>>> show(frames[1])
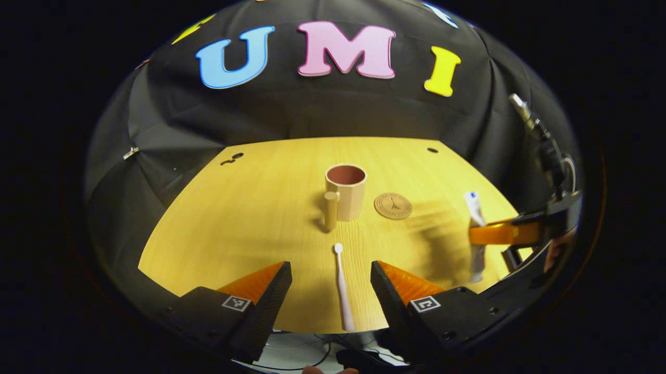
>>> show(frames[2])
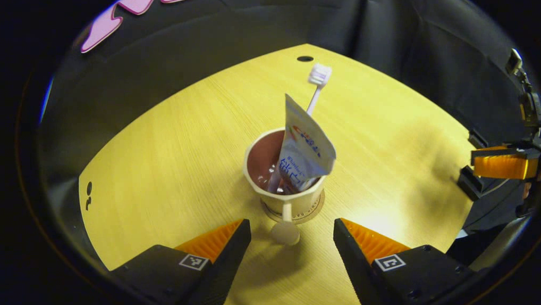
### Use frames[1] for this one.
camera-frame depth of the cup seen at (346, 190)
Along the camera's viewing axis, the cup seen at (346, 190) is 270 millimetres out.

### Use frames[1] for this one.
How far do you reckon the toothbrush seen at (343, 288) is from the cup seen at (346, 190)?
The estimated distance from the cup seen at (346, 190) to the toothbrush seen at (343, 288) is 177 millimetres.

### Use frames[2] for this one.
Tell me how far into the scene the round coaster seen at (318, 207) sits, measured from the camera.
Along the camera's viewing axis, the round coaster seen at (318, 207) is 209 millimetres out.

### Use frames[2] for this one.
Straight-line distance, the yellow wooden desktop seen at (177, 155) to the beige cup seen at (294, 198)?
The distance of the yellow wooden desktop seen at (177, 155) from the beige cup seen at (294, 198) is about 256 millimetres.

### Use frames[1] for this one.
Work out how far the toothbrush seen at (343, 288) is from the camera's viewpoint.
The toothbrush seen at (343, 288) appears at a camera distance of 207 millimetres.

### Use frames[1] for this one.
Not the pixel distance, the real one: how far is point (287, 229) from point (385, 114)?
A string stretched from point (287, 229) to point (385, 114) would measure 584 millimetres.

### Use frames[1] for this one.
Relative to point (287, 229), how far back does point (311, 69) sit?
Point (311, 69) sits deeper in the scene than point (287, 229), by 111 millimetres.

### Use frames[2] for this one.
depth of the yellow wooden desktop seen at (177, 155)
The yellow wooden desktop seen at (177, 155) lies at roughly 293 millimetres from the camera.

